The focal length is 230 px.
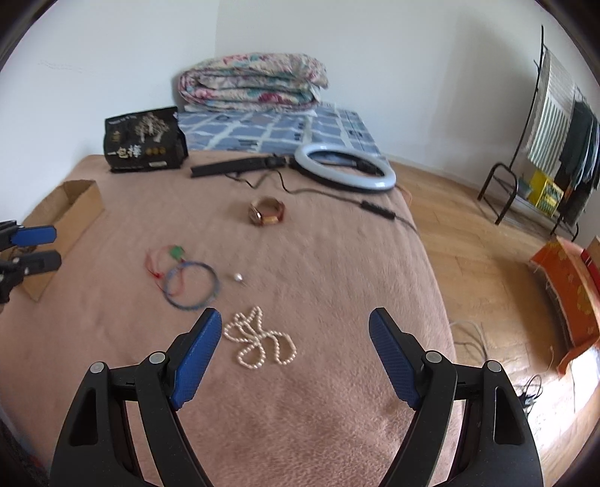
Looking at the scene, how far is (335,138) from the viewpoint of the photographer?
760 millimetres

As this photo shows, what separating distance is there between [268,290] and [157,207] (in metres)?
0.267

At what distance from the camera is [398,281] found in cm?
29.3

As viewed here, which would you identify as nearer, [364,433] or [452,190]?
[364,433]

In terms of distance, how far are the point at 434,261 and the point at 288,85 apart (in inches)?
39.32

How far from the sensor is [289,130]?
2.528ft

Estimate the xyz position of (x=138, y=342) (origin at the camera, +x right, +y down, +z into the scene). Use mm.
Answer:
(-170, 101, 193)

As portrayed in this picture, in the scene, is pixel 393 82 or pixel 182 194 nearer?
pixel 182 194

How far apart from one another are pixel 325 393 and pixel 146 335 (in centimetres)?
19.5

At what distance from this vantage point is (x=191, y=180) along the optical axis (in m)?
0.433

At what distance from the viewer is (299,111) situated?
97.4cm

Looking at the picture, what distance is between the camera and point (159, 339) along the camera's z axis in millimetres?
201

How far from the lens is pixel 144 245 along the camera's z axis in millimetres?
293

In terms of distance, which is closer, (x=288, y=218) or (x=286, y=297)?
(x=286, y=297)

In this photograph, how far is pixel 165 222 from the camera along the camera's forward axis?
13.10 inches

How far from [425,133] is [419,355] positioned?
1.759 metres

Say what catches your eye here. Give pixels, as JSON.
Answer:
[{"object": "pearl strand", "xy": [258, 342]}, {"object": "ring light", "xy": [345, 168]}]

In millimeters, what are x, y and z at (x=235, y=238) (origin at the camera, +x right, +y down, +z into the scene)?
(-86, -15, 322)
